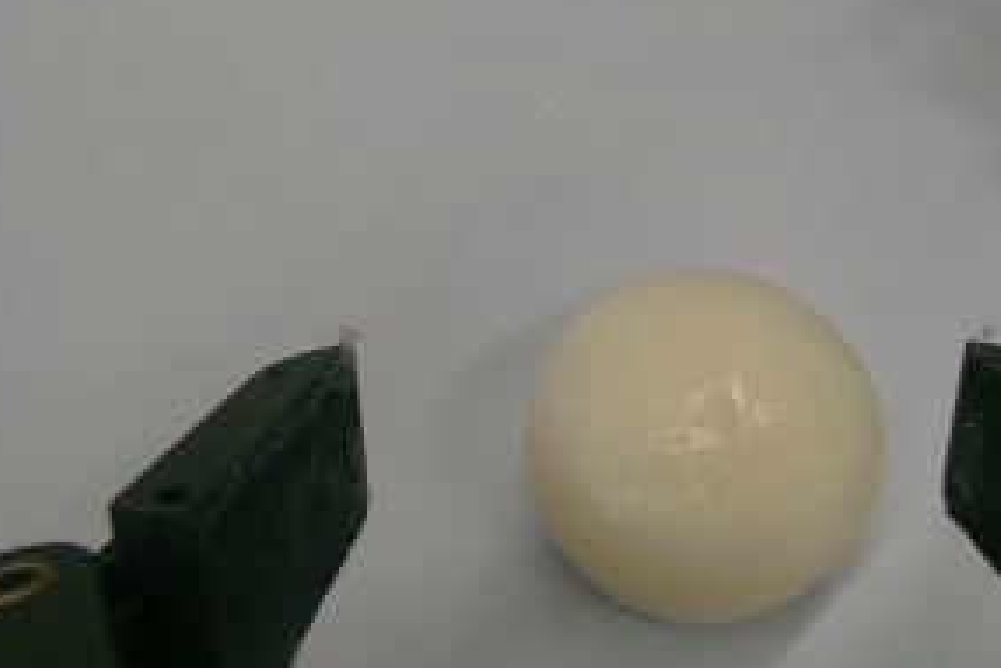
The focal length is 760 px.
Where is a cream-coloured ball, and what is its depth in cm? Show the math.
Position in the image: (705, 421)
Edges: (526, 445), (880, 445)
Size in pixels = 880 − 526 = 354 px
Real size ≈ 6.4 cm
Depth = focal length × real size ÷ size in pixels = 760 × 6.4 ÷ 354 = 13.7 cm
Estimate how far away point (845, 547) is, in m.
0.131
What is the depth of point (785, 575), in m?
0.126
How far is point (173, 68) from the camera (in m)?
0.231
